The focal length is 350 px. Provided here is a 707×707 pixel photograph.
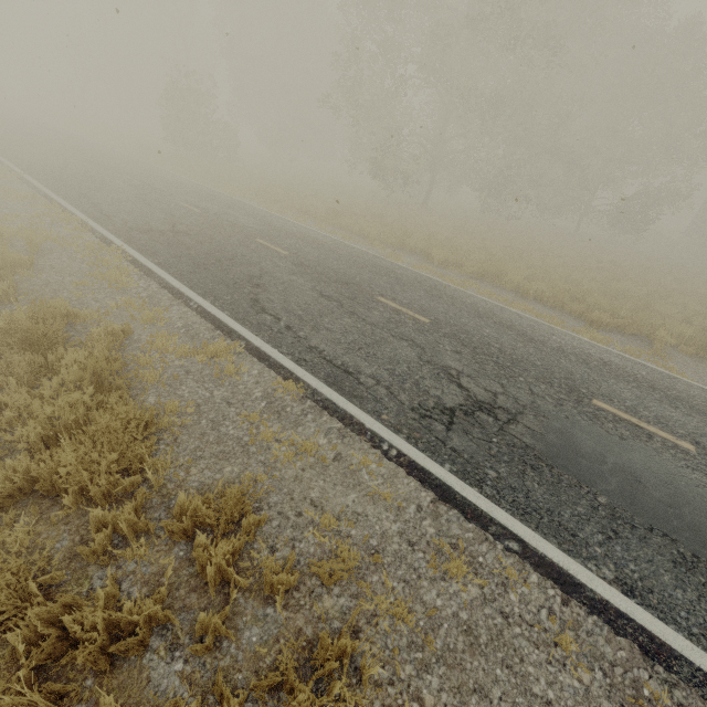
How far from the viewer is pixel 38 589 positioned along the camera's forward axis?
2869 mm

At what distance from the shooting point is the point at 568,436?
5.34 meters

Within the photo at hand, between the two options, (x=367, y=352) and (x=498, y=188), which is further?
(x=498, y=188)

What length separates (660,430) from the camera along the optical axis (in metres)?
5.92

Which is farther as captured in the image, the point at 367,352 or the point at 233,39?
the point at 233,39

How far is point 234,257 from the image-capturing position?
9.50 metres

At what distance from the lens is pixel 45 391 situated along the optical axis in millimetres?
4012

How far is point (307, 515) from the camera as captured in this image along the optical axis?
3779 mm

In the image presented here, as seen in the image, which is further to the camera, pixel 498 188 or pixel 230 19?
pixel 230 19

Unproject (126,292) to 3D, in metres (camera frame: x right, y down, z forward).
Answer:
(-4.70, -1.27, 7.32)

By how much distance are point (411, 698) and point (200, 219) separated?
13.2 metres

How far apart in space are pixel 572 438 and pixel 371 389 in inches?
123

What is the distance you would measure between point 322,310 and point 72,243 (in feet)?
22.1

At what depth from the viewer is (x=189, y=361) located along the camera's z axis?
5.69 meters

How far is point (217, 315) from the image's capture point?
22.5ft

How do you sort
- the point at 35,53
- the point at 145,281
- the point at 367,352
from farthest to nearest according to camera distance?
the point at 35,53 > the point at 145,281 > the point at 367,352

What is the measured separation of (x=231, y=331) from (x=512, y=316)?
7.31 m

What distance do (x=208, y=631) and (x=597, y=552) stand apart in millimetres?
3898

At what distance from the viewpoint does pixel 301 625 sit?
2.92 metres

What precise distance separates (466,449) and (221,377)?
3779mm

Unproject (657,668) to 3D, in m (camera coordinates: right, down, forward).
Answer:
(2.65, 2.75, 3.08)

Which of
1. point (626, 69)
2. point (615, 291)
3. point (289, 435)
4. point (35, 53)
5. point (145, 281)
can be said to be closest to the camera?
point (289, 435)

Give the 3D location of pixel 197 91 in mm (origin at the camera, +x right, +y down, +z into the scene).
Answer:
(-11317, -18995, 25594)
